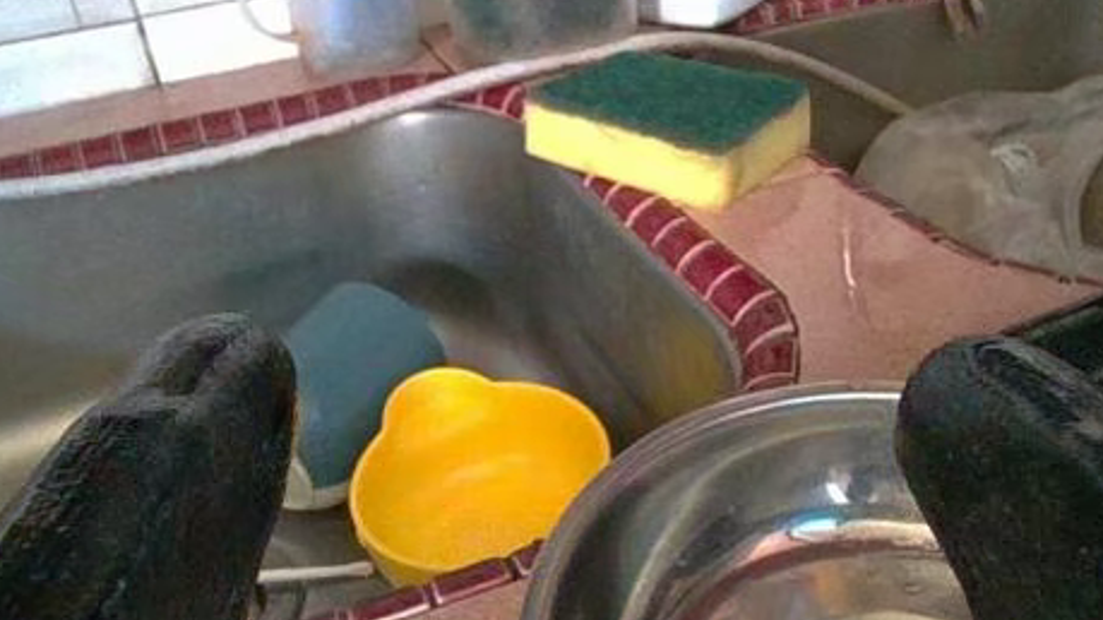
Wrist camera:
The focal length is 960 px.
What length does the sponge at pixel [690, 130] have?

114 mm

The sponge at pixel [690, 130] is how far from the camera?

367 mm

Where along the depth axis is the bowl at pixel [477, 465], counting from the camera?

447 mm

